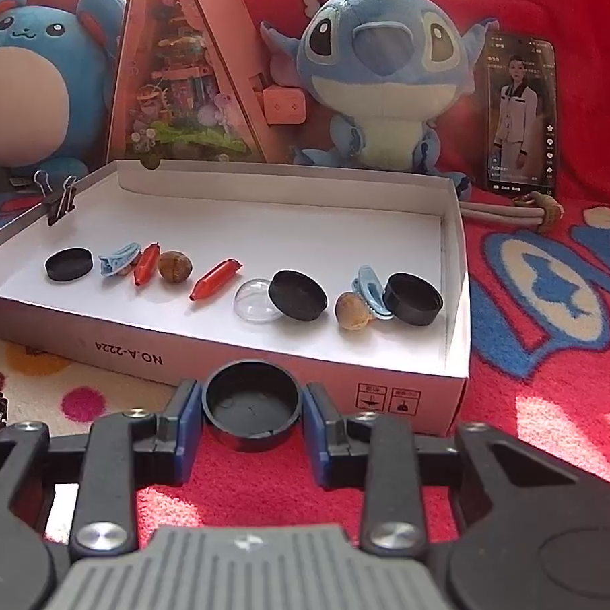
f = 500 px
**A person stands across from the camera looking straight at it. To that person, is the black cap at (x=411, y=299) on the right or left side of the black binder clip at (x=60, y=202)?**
Left

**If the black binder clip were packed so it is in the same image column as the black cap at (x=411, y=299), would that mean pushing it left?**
No

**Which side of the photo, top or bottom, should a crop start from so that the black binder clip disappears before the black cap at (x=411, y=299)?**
Top

